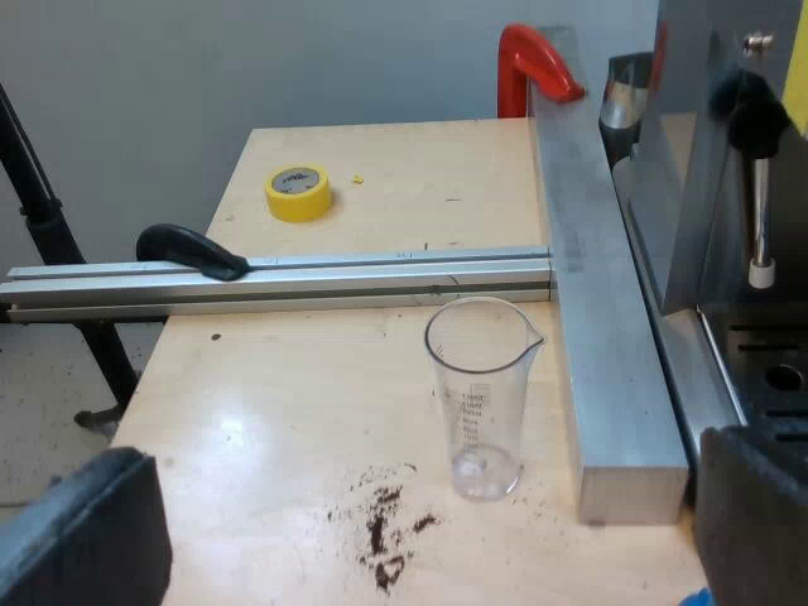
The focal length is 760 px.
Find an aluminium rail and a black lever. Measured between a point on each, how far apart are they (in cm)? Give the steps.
Aluminium rail: pixel (277, 278), depth: about 54.5 cm
Black lever: pixel (190, 249), depth: about 54.9 cm
Gap across the image: about 6.6 cm
Depth gap = 54.9 - 54.5 = 0.4 cm
Straight-line distance = sqrt(gap across the image^2 + depth gap^2) = sqrt(6.6^2 + 0.4^2) = 6.6 cm
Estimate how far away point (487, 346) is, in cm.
39.8
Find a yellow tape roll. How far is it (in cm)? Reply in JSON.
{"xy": [298, 192], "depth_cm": 63.8}
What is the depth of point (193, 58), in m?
0.947
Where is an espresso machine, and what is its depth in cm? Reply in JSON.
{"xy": [713, 190], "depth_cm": 40.0}
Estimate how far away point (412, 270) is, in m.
0.539
